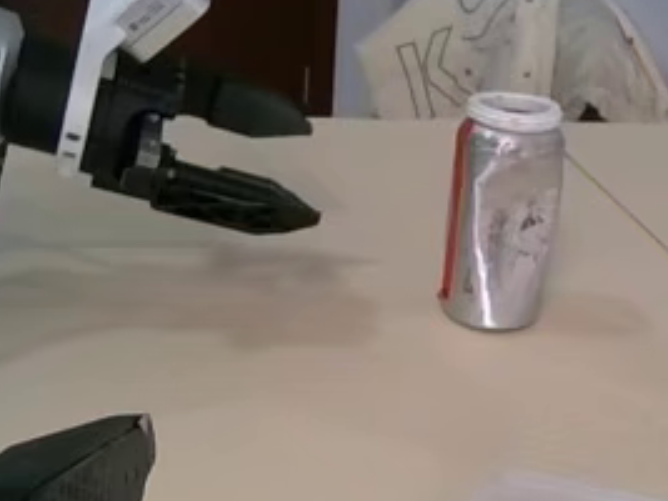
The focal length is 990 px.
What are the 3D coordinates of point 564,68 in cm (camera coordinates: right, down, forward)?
(32.2, -25.2, 139.3)

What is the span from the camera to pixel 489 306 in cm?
48.9

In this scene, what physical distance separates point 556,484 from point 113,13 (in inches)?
9.72

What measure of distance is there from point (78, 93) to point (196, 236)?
0.164 meters

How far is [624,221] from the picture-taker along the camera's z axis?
2.109 ft

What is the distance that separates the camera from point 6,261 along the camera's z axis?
1.704ft

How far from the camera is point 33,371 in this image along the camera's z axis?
0.430 metres

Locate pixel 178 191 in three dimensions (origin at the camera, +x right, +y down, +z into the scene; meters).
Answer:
(-0.067, -0.025, 0.443)

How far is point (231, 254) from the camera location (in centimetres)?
55.0

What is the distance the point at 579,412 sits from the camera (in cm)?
43.7

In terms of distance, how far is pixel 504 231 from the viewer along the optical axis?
469mm

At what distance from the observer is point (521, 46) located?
144.1 cm

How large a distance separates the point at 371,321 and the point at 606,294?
143 millimetres

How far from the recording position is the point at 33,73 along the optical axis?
428mm

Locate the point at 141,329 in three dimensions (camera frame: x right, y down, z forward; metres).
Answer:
(-0.090, 0.038, 0.470)
